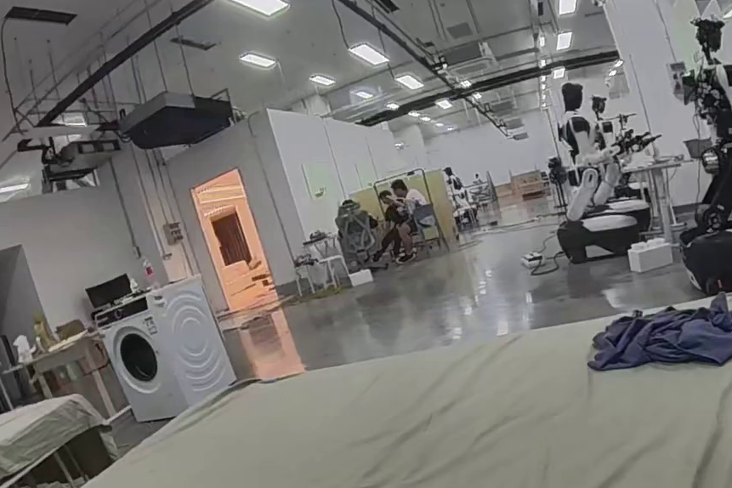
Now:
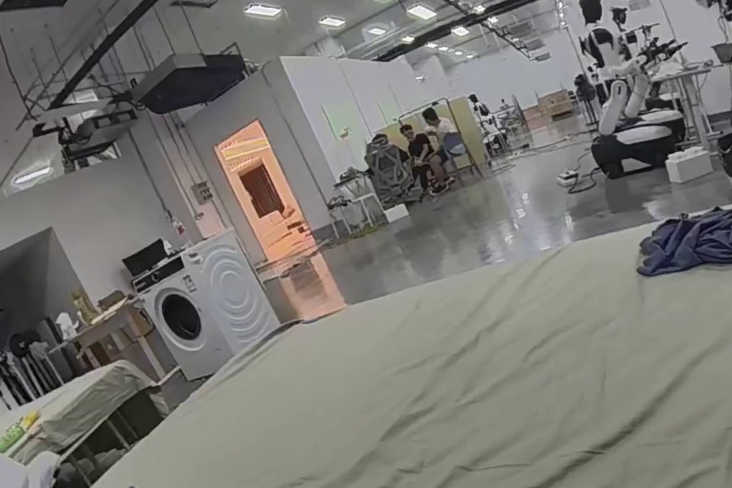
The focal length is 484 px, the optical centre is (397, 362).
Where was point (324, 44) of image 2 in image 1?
[311, 101]
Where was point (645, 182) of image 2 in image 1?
[607, 269]
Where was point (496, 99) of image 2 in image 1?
[471, 174]
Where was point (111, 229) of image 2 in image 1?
[79, 256]
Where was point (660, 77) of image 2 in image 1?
[631, 168]
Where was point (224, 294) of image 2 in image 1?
[183, 340]
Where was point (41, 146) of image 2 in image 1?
[23, 161]
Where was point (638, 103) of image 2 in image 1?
[607, 190]
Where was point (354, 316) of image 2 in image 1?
[311, 383]
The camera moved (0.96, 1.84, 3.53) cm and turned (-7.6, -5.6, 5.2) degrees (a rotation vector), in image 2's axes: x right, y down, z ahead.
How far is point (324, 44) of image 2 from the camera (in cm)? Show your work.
In image 1: (311, 101)
Lens distortion: too large to triangulate
Estimated depth: about 713.8 cm
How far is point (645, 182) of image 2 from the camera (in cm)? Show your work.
In image 1: (607, 269)
Lens distortion: too large to triangulate
Estimated depth: about 323.0 cm
